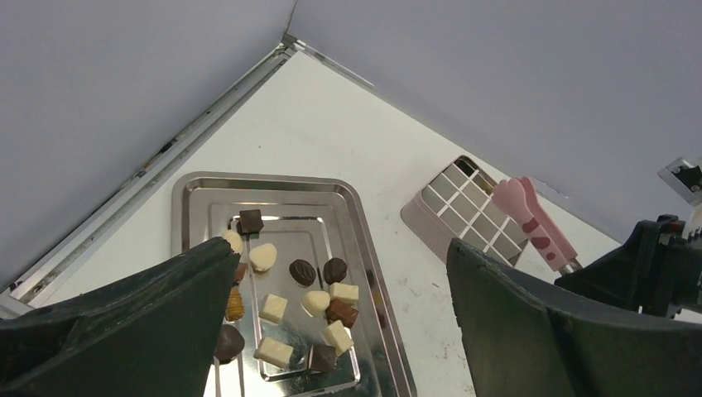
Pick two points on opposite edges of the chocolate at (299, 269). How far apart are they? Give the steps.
Real size ≈ 3.6 cm
Edges: (292, 262), (313, 282)
Apparent size = √((313 − 292)² + (282 − 262)²) = 29 px
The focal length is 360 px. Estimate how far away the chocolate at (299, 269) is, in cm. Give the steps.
Distance = focal length × real size / apparent size = 360 × 3.6 / 29 = 44.7 cm
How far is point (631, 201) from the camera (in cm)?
75.7
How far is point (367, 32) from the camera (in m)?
0.702
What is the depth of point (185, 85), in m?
0.486
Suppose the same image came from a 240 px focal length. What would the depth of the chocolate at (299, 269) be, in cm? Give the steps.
Distance = focal length × real size / apparent size = 240 × 3.6 / 29 = 29.8 cm
